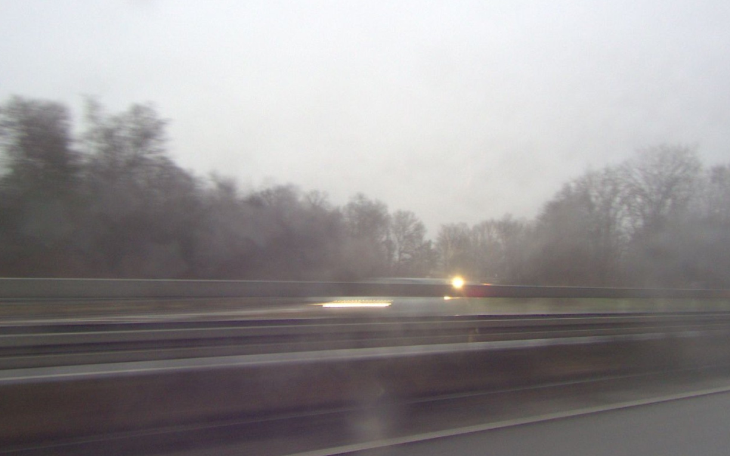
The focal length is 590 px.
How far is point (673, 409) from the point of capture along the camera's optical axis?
7.27 m

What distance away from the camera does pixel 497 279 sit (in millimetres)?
9427

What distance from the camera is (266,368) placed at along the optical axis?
24.6 feet

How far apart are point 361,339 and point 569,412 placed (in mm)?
2552

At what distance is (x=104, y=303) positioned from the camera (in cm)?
582

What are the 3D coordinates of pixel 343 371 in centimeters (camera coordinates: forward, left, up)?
(752, 28, -179)

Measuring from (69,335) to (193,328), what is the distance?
50.7 inches

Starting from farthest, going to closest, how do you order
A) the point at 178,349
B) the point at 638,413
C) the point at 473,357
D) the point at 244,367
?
1. the point at 473,357
2. the point at 244,367
3. the point at 638,413
4. the point at 178,349

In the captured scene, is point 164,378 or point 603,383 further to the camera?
point 603,383

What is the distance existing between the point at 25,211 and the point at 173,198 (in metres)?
13.3

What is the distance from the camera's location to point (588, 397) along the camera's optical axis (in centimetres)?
776

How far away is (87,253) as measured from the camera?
5.77 meters

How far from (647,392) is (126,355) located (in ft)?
22.3

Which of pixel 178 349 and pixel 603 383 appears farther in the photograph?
pixel 603 383

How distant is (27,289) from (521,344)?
27.9ft

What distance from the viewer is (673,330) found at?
1298 centimetres

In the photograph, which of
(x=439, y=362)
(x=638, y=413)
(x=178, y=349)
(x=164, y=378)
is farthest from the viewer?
(x=439, y=362)

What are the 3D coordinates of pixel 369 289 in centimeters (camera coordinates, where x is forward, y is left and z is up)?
(789, -5, -79)

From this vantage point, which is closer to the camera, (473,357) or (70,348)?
(70,348)

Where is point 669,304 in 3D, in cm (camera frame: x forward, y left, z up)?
(1300, -634, -157)

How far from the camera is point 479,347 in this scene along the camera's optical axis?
10.0m

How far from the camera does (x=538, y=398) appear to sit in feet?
26.0

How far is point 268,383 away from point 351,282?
176cm
